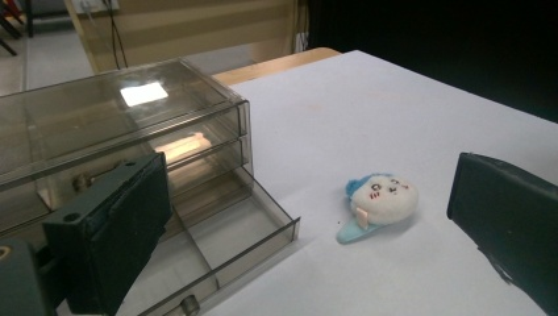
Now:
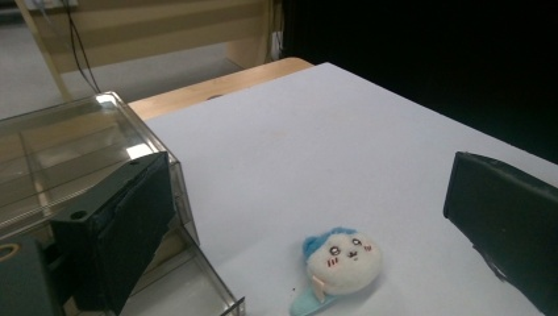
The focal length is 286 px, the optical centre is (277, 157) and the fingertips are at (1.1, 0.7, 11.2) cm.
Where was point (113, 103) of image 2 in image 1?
[185, 64]
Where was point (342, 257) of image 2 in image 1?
[383, 191]
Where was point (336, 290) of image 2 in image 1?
[378, 218]
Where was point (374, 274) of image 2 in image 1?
[411, 208]
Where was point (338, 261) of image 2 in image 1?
[379, 194]
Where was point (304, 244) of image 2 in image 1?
[347, 185]
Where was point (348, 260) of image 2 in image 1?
[388, 193]
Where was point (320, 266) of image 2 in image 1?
[364, 199]
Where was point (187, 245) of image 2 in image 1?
[245, 185]
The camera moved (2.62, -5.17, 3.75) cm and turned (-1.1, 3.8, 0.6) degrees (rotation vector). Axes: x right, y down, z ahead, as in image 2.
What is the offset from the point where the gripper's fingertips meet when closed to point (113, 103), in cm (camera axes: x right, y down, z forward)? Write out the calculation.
In image 1: (185, 64)
Lens distortion: small
Corrected for the turn = (185, 64) rotated by (1.1, -3.8, -0.6) degrees = (162, 57)
Disparity in x = 162 - 113 = 49 px
Pixels from centre = 162 - 277 = -115 px
Depth = (focal length * move right - pixels from centre * move ahead) / disparity = (286 * 2.62 - (-115) * 3.75) / 49 = (749.32 - (-431.25)) / 49 = 1180.57 / 49 = 24.1 cm
Right of the camera = (x - centre x) * depth / focal length = (113 - 277) * 24.1 / 286 = -13.8 cm
Down from the camera = (y - centre y) * depth / focal length = (103 - 157) * 24.1 / 286 = -4.6 cm
Offset = (right, down, depth) - fingertips = (-13.8, -4.6, 24.1) - (1.1, 0.7, 11.2) = (-14.9, -5.3, 12.9) cm
Between the fingers? no
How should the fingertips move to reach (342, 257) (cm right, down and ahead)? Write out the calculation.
In image 1: (383, 191)
Lens distortion: small
Corrected for the turn = (383, 191) rotated by (1.1, -3.8, -0.6) degrees = (362, 184)
Disparity in y = 184 - 257 = -73 px
Pixels from centre = 184 - 157 = 27 px
Depth = (focal length * move down - pixels from centre * move ahead) / disparity = (286 * (-5.17) - 27 * 3.75) / (-73) = (-1478.62 - 101.25) / (-73) = -1579.87 / (-73) = 21.6 cm
Right of the camera = (x - centre x) * depth / focal length = (342 - 277) * 21.6 / 286 = 4.9 cm
Down from the camera = (y - centre y) * depth / focal length = (257 - 157) * 21.6 / 286 = 7.6 cm
Offset = (right, down, depth) - fingertips = (4.9, 7.6, 21.6) - (1.1, 0.7, 11.2) = (3.8, 6.9, 10.4) cm
Between the fingers? no
